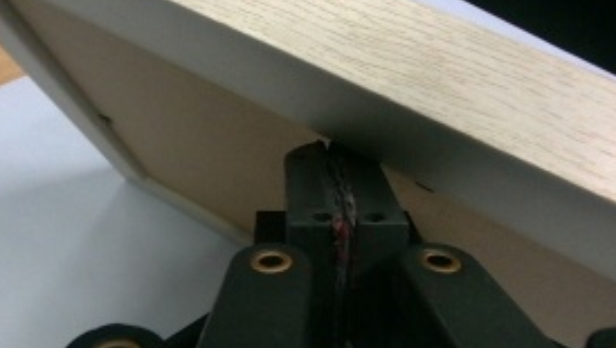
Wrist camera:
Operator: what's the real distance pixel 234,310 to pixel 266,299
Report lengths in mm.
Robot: approx. 5 mm
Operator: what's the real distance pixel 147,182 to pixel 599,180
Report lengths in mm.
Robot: approx. 235 mm
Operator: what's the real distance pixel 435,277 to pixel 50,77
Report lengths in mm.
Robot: approx. 183 mm
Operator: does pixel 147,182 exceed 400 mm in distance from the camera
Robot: no
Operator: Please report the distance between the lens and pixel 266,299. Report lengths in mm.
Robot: approx. 64 mm
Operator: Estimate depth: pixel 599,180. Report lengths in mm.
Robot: approx. 90 mm
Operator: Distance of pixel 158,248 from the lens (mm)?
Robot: approx. 256 mm
